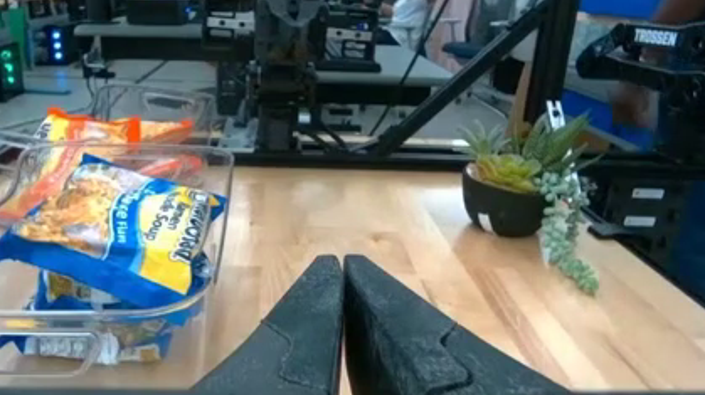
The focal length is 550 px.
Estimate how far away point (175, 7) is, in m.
1.109
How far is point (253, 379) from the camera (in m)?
0.061
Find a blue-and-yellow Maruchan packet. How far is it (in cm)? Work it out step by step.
Pixel: (115, 232)
Endpoints: (39, 207), (196, 257)
Span in pixels = √((196 - 39)² + (257 - 207)²) = 165 px
Real span ≈ 10.3 cm
Distance from the camera = focal length · real span / span in pixels = 550 · 10.3 / 165 = 34.3 cm
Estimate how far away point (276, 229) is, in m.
0.561
